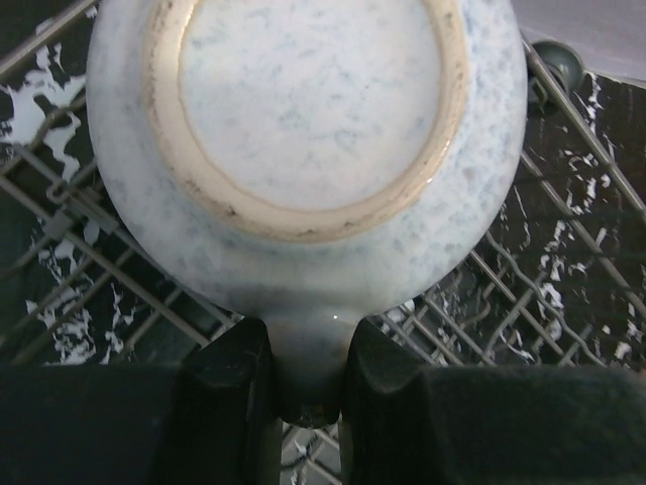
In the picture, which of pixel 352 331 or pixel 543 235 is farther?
pixel 543 235

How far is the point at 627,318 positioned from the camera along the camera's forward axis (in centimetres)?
31.3

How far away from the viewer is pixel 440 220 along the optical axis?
87 mm

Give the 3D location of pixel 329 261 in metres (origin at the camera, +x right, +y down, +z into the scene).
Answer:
(0.003, 0.003, 0.083)

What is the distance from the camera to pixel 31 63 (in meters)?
0.173

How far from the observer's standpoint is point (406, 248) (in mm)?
86

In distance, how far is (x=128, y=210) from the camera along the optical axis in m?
0.086

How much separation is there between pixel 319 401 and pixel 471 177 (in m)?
0.062

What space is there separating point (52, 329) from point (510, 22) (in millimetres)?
205

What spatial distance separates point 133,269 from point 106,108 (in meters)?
0.121

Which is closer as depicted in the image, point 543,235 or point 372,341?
point 372,341

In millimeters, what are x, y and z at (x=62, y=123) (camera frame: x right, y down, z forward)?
(-115, -55, 177)

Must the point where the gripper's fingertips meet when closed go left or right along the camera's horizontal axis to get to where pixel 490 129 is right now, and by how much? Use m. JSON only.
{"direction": "right", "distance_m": 0.039}

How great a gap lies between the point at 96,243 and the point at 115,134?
0.390 feet

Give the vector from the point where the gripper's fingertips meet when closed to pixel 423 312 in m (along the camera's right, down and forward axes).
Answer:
(0.039, 0.004, -0.014)

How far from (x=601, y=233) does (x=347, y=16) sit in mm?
311

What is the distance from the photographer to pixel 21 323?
0.173 metres

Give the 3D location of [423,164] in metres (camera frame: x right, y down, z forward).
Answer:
(0.022, -0.017, 0.082)

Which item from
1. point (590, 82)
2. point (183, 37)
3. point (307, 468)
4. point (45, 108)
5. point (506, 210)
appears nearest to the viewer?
point (183, 37)

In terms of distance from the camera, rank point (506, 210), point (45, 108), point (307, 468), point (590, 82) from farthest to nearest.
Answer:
point (590, 82) → point (506, 210) → point (307, 468) → point (45, 108)

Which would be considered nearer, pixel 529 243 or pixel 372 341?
pixel 372 341

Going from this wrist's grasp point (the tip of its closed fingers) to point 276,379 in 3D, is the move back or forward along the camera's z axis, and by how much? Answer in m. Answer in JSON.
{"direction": "back", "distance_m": 0.057}

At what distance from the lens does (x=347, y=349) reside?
0.293 feet

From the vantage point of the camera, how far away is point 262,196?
0.080m

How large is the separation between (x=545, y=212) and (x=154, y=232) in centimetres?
27.9

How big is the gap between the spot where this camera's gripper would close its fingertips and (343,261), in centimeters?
6.8

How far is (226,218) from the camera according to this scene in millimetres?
78
